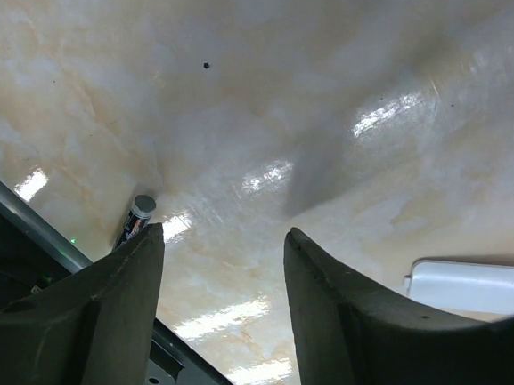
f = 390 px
Right or left: which way to slide the gripper toward the dark battery?
Answer: Left
